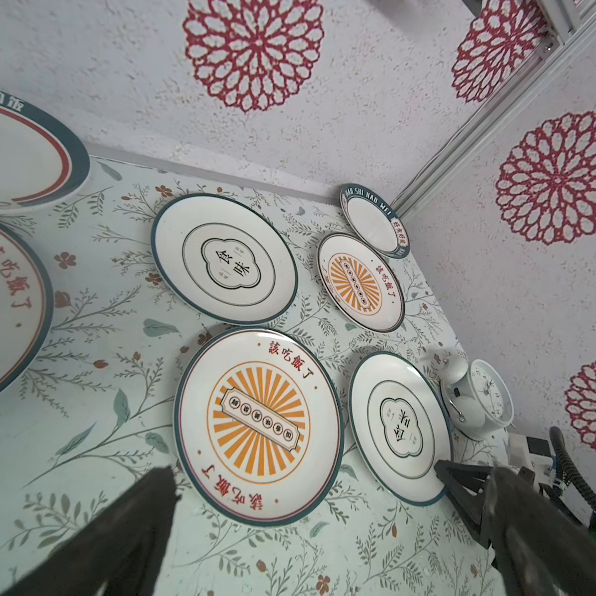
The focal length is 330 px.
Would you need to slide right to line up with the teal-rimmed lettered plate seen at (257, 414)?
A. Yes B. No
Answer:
B
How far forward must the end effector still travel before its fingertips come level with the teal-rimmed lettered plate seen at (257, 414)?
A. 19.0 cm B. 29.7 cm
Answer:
A
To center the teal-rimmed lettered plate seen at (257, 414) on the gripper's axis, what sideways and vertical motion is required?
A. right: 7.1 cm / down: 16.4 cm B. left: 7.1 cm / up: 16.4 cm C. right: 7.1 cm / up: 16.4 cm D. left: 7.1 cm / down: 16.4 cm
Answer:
D
